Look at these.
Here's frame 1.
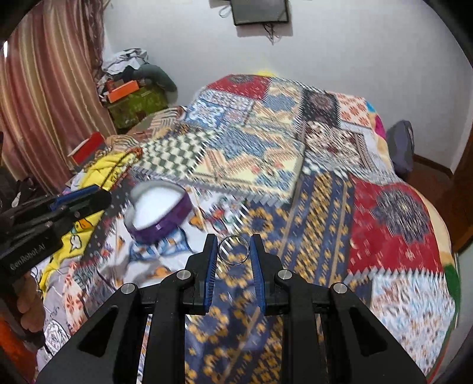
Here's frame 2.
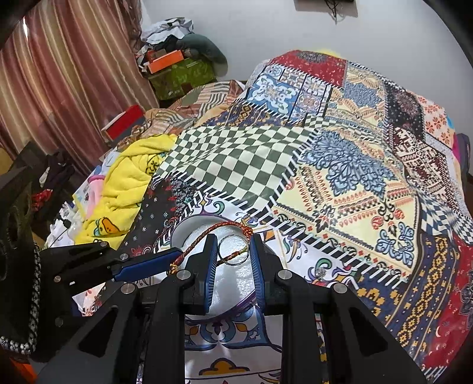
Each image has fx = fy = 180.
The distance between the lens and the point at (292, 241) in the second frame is seventeen centimetres.
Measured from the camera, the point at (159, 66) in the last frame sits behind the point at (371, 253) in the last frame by ninety-four centimetres.
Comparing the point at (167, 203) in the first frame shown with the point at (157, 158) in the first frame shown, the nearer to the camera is the point at (167, 203) in the first frame shown.
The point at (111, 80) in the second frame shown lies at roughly one hundred fourteen centimetres from the camera.
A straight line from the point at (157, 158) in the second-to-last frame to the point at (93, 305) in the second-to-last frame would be twenty-nine centimetres long.
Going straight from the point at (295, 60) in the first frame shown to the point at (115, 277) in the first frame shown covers one hundred fifty centimetres.
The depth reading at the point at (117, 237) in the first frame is twenty-four centimetres.
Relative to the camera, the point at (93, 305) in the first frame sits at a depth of seventeen centimetres.
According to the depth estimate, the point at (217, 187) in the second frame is twenty-two centimetres from the camera.
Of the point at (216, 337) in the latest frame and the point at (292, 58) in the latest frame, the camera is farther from the point at (292, 58) in the latest frame.
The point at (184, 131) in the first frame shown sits fifty-five centimetres from the camera.
